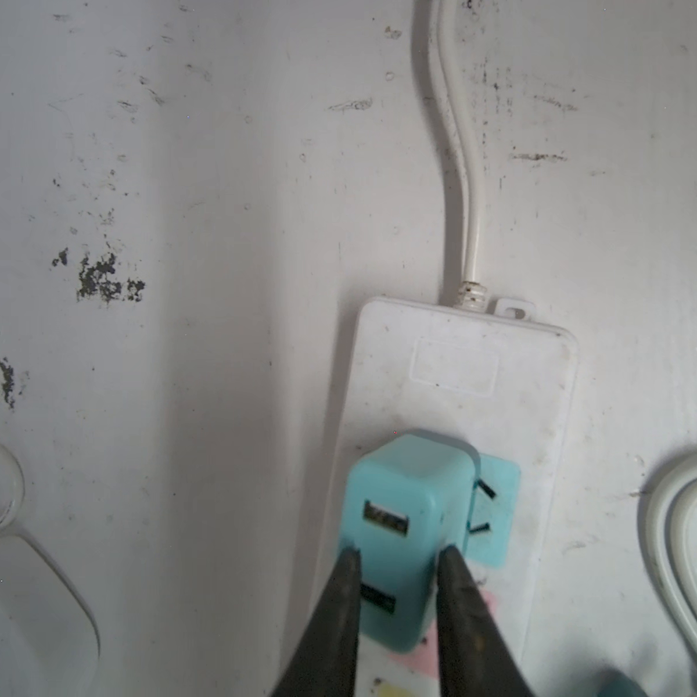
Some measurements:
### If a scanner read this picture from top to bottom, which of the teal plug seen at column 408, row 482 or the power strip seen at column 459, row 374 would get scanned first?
The power strip

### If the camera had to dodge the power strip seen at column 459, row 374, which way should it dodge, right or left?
Left

